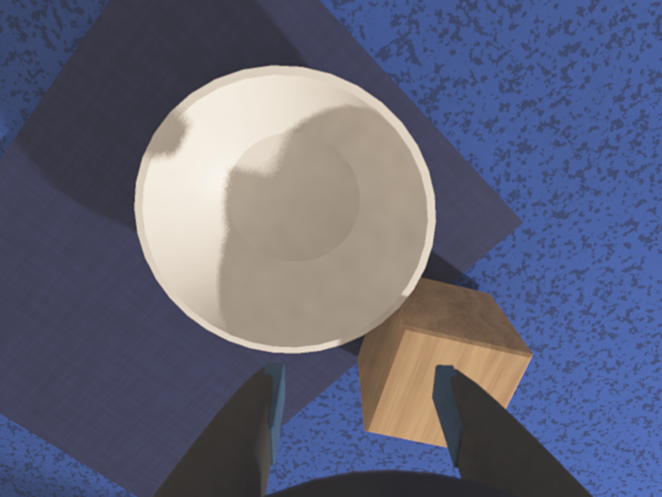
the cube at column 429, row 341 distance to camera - 0.179 meters.
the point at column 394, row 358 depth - 0.182 meters.
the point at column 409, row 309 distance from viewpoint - 0.191 meters.
